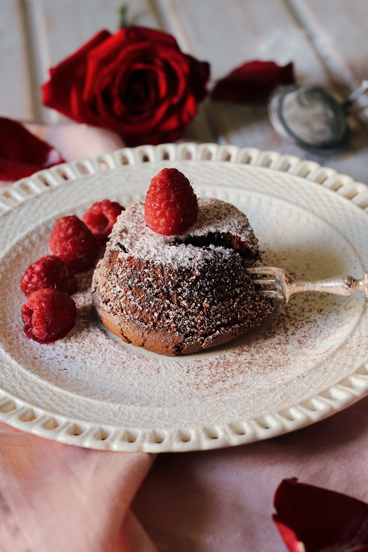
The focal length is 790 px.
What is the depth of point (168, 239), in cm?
30.0
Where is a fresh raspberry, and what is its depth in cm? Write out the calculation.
Location: (170, 203)
Edges: (169, 235), (171, 169)
Apparent size = √((171 − 169)² + (235 − 169)²) = 66 px
Real size ≈ 2.5 cm
Distance from the camera = focal length × real size / apparent size = 790 × 2.5 / 66 = 29.9 cm
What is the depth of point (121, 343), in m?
0.310
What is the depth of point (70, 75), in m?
0.409
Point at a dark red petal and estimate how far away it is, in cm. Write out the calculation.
Location: (252, 81)
Edges: (211, 95), (293, 70)
Apparent size = √((293 − 211)² + (95 − 70)²) = 86 px
Real size ≈ 5.0 cm
Distance from the camera = focal length × real size / apparent size = 790 × 5.0 / 86 = 45.9 cm
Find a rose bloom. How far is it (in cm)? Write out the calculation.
Location: (129, 84)
Edges: (43, 84), (206, 89)
Apparent size = √((206 − 43)² + (89 − 84)²) = 163 px
Real size ≈ 8.4 cm
Distance from the camera = focal length × real size / apparent size = 790 × 8.4 / 163 = 40.7 cm
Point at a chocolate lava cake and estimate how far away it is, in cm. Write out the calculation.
Location: (180, 282)
Edges: (92, 297), (261, 262)
Apparent size = √((261 − 92)² + (297 − 262)²) = 173 px
Real size ≈ 6.6 cm
Distance from the camera = focal length × real size / apparent size = 790 × 6.6 / 173 = 30.1 cm
